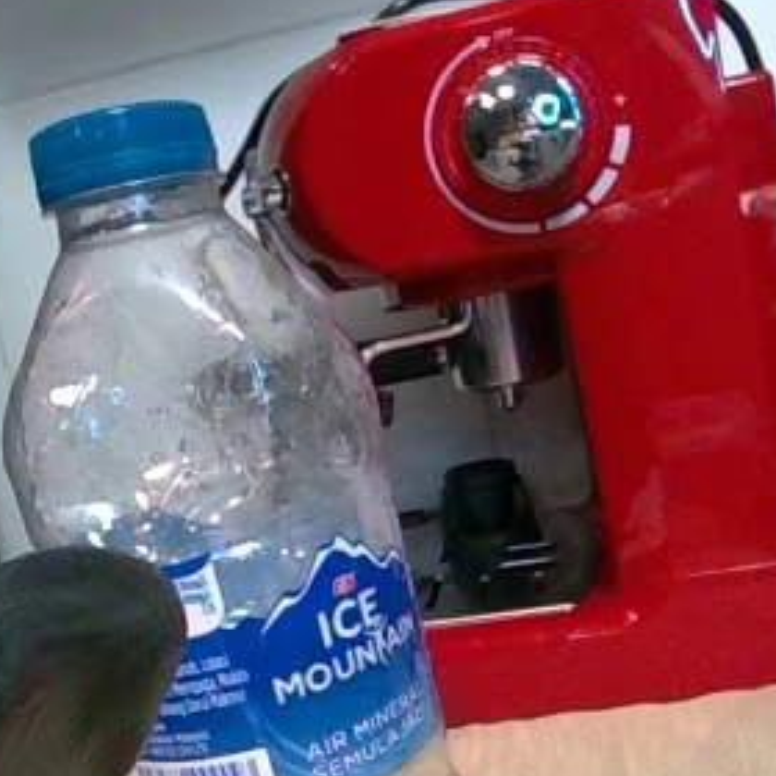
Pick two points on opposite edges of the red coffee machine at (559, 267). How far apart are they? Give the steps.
True span: about 27.5 cm
Opposite edges: (460, 12), (723, 689)
Span in pixels = sqrt((723 - 460)^2 + (689 - 12)^2) = 726 px
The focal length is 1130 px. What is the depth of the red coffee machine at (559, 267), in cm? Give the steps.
Distance = focal length * true span / span in pixels = 1130 * 27.5 / 726 = 42.8 cm
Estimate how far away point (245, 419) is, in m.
0.18
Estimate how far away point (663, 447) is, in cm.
43.6
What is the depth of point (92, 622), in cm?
8.2
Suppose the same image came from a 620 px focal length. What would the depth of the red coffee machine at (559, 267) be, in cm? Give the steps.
Distance = focal length * true span / span in pixels = 620 * 27.5 / 726 = 23.5 cm
